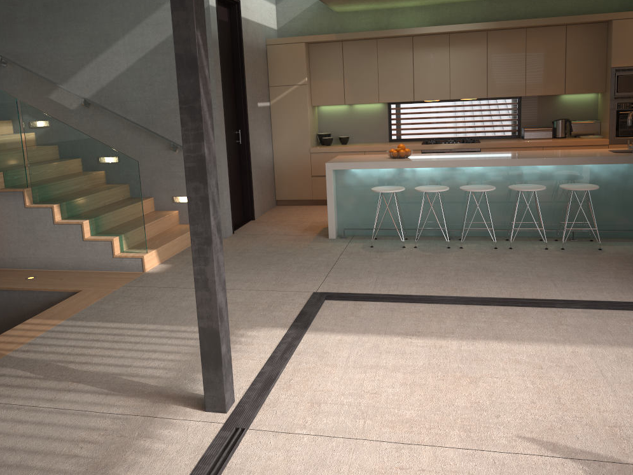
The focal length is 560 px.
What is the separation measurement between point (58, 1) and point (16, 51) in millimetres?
878

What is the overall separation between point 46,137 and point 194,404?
379 cm

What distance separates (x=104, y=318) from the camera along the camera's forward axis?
454cm

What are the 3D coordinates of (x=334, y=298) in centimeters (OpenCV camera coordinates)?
(15, 50, 472)

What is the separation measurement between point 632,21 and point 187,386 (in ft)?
23.6

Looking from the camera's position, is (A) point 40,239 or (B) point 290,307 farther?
(A) point 40,239

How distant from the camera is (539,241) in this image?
6.09 m

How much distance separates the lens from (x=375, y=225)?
6.32 meters

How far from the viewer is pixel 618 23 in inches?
283

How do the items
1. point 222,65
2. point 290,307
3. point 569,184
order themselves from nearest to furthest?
point 290,307 < point 569,184 < point 222,65

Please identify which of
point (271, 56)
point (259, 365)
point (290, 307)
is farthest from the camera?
point (271, 56)

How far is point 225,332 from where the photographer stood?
3.05 m

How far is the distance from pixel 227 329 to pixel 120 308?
2.01 m

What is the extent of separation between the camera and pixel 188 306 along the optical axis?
4695 millimetres

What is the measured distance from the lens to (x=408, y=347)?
3801 millimetres

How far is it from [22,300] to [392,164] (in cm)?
402

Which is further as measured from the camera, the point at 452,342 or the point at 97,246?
the point at 97,246

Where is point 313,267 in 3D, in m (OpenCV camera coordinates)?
(-0.03, 0.29, 5.59)

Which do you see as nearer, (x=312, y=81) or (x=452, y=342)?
(x=452, y=342)

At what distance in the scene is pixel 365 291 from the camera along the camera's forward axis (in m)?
4.84

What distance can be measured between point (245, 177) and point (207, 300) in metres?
4.95

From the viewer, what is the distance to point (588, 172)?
19.7ft

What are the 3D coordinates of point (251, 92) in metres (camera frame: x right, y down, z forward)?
(-0.91, -2.03, 7.72)
